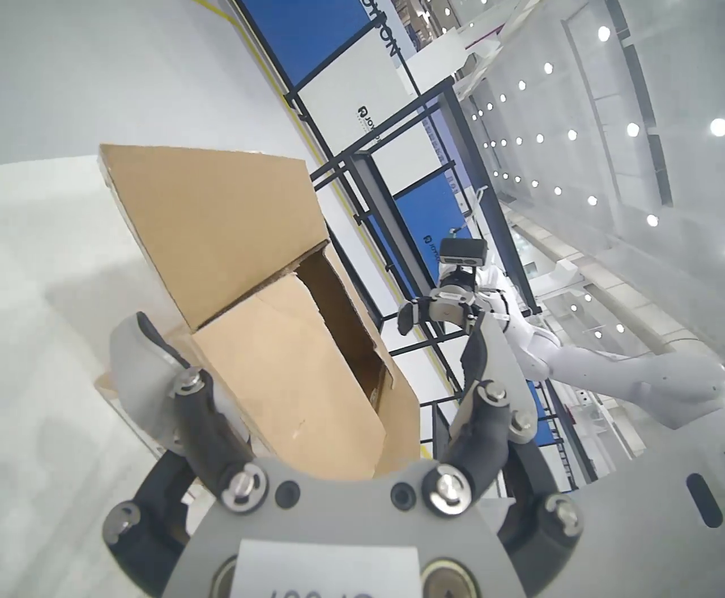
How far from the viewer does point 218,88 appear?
1794mm

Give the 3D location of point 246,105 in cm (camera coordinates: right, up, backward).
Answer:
(-77.4, 153.0, -202.2)

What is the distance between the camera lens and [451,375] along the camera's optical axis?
3.801 m

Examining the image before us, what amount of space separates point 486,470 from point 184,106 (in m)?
2.048

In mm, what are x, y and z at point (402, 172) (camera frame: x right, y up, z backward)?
(588, 1386, -2824)

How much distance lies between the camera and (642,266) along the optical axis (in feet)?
13.233

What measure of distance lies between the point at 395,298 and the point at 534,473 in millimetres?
3226

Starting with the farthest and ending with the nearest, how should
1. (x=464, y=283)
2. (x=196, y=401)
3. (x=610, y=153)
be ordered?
1. (x=610, y=153)
2. (x=464, y=283)
3. (x=196, y=401)

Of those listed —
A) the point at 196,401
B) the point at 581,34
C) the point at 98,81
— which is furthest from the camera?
the point at 581,34

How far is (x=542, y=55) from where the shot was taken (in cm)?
386.9

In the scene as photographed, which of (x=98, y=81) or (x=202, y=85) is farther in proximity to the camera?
(x=202, y=85)

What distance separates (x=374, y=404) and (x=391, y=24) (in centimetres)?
346.2

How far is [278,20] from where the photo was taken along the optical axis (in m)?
2.394

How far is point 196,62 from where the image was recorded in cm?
167.6

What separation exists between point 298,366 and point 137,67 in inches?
75.20

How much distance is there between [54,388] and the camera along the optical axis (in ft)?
0.716

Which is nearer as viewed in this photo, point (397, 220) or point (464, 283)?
point (464, 283)

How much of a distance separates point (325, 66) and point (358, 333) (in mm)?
3101

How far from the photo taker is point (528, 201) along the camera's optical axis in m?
5.635

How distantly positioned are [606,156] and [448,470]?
5929 millimetres

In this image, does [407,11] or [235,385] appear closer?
[235,385]

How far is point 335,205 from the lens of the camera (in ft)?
9.284

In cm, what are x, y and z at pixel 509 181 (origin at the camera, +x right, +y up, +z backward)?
(343.6, 258.5, -556.8)
